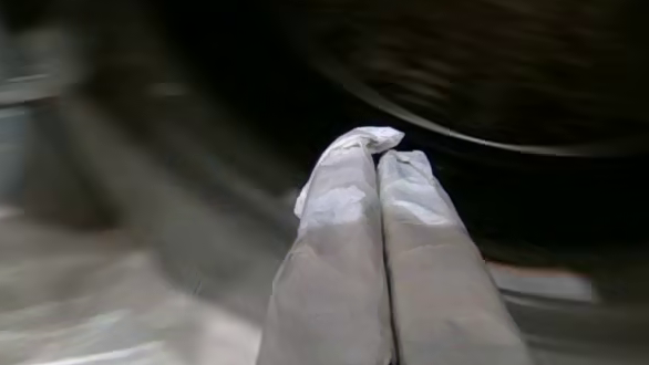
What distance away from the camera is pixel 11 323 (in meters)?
0.921

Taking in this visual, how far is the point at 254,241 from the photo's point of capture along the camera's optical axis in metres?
0.638

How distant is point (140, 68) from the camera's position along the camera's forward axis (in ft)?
1.810

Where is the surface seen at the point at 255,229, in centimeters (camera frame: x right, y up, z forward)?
(-6.2, -4.0, 62.6)

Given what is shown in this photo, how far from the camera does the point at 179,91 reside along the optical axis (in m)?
0.559

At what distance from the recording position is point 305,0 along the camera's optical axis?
0.683 m

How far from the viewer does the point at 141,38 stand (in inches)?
21.42

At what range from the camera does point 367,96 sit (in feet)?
2.090

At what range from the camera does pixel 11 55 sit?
46.2 cm

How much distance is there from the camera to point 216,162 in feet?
1.950

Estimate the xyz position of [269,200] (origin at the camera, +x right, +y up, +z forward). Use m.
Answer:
(-0.048, -0.015, 0.606)
